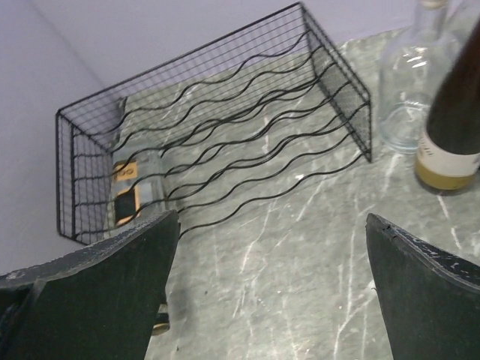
What's the depth of the rack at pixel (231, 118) in this frame?
I'd say 56.1 cm.
Should the hand be moved left or right to match up with the rack?
Left for the rack.
Tell me whether the jaws would still fall short of the bottle at pixel (467, 112) once pushed 30 cm along their axis. Write 1 for yes and 0 for no.
0
Does aligning the hand with the bottle at pixel (467, 112) involve moving right? Write 1 for yes and 0 for no.
1
